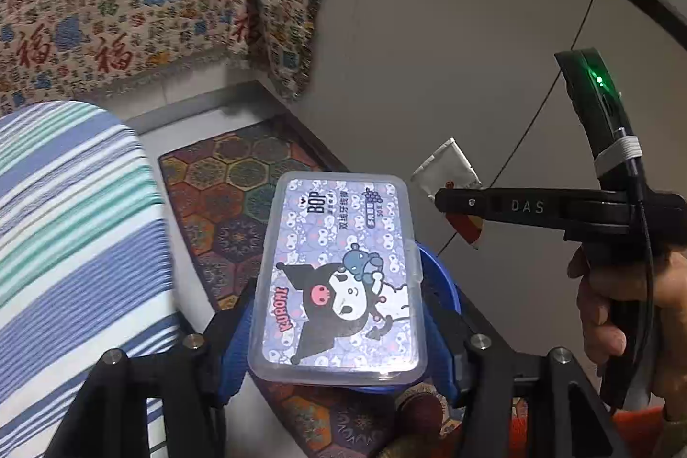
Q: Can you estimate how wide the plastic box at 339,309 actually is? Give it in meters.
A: 0.058 m
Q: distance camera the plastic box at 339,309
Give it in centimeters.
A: 9.4 cm
